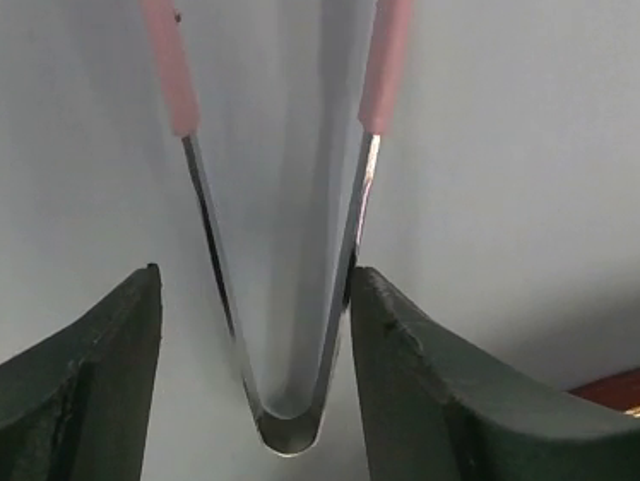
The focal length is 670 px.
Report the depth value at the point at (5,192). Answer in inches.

6.3 in

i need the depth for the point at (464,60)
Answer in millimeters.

156 mm

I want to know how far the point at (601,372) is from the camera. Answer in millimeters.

179 mm

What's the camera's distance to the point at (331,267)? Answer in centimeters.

16.9 cm

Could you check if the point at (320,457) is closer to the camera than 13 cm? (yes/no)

no

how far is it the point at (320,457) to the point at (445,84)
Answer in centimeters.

10.3 cm

